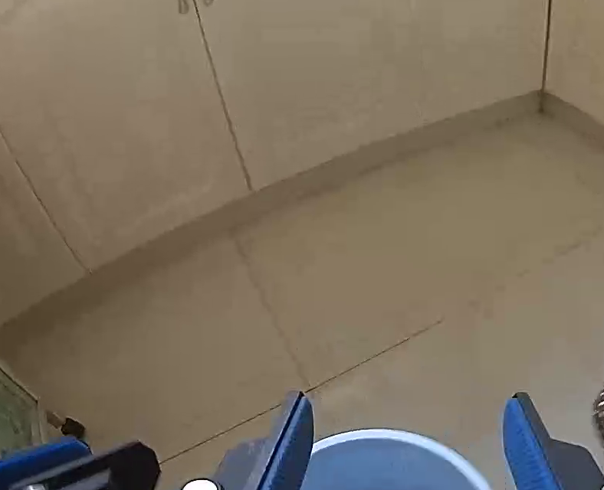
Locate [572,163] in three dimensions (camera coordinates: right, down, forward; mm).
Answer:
(655, -217, 1020)

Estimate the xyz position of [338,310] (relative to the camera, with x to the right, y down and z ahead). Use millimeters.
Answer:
(66, 121, 866)

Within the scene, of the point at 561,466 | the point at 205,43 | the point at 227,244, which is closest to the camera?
the point at 561,466

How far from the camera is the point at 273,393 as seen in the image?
772 millimetres

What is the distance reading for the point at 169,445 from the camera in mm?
745

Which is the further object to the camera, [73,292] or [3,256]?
[73,292]

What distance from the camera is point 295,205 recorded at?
1109 millimetres

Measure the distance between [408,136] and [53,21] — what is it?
2.738ft

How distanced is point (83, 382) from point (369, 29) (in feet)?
3.047

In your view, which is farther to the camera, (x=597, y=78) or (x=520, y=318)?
(x=597, y=78)

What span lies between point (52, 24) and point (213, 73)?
0.330m

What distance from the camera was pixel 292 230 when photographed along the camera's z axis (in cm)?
104.9

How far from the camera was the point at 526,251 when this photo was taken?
0.859 metres

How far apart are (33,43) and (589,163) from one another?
124.3 cm

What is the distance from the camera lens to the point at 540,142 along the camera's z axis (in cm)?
110.4

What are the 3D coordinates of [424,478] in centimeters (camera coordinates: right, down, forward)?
(11.9, 24.3, 43.5)

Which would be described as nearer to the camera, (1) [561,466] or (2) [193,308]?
(1) [561,466]

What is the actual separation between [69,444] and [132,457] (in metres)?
0.054

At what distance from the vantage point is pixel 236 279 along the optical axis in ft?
3.225

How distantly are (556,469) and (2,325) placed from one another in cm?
119.0

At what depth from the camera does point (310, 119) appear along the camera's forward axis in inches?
38.99

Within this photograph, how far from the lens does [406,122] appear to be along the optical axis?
1.085m

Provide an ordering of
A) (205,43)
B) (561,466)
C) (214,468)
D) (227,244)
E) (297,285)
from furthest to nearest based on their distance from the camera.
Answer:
(227,244) > (297,285) > (205,43) > (214,468) > (561,466)
